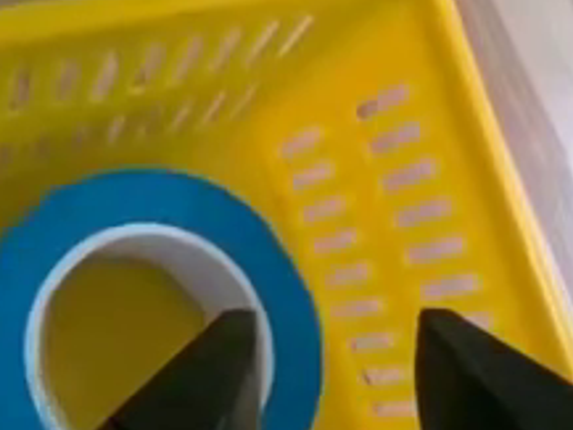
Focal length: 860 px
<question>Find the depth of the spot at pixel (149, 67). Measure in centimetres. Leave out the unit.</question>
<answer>13.2</answer>
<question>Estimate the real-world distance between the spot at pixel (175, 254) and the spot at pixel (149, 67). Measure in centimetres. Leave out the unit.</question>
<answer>4.0</answer>
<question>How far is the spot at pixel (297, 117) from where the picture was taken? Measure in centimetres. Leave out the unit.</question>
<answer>17.2</answer>
